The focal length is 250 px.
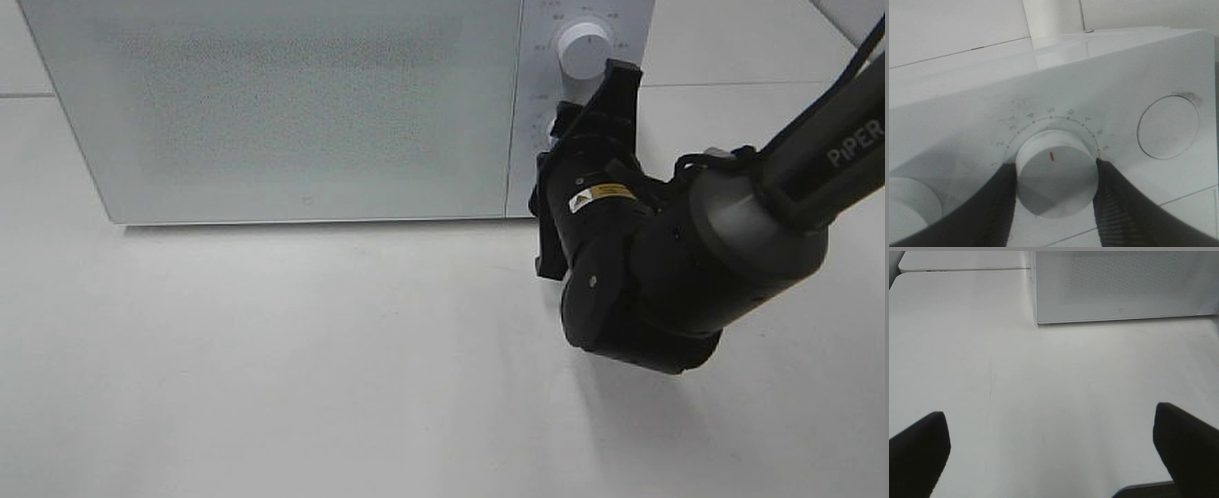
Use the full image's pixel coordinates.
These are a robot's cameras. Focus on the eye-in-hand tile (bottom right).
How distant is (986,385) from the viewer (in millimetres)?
435

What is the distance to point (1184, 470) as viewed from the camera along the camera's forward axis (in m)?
0.100

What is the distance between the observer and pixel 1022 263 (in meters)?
0.705

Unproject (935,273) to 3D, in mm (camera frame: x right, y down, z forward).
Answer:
(-307, -237, 672)

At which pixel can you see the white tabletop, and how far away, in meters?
(1043, 379), 0.444 meters

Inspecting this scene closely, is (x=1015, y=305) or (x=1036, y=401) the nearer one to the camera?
(x=1036, y=401)

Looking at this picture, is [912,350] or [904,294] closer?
[912,350]

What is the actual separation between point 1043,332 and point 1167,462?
1.404 ft

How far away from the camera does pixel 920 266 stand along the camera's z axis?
2.277 feet

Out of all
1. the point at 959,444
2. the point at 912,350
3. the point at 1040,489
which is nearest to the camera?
the point at 1040,489

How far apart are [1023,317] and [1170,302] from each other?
0.302 m

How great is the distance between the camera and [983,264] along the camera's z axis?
0.700 metres

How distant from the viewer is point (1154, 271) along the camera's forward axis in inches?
17.82

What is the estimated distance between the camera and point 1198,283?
0.481m

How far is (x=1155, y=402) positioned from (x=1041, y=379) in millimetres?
192

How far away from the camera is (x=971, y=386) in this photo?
0.434 meters

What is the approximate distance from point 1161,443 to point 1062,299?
0.395 meters

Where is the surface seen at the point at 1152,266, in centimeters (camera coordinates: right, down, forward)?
(17.2, -16.8, 44.4)
